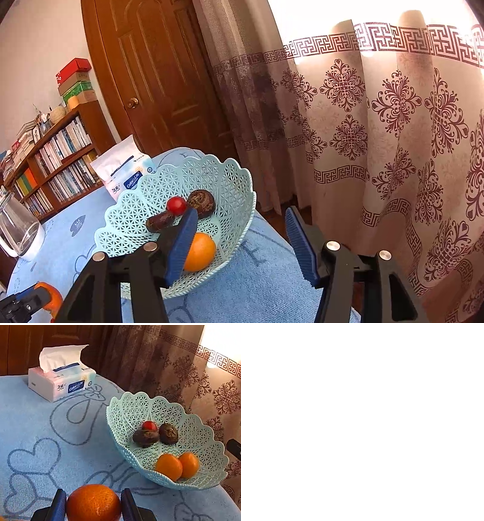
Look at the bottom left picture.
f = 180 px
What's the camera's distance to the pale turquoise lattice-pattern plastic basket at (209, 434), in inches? Close to 12.6 inches.
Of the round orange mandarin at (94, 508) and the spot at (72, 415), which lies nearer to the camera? Going with the round orange mandarin at (94, 508).
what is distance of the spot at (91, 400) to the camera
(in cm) Roughly 38.1 centimetres.
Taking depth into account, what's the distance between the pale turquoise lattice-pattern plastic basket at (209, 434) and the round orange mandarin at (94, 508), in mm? Roughly 288 millimetres in a straight line.
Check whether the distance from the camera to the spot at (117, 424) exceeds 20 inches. No.
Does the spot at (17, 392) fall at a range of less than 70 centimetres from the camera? Yes.
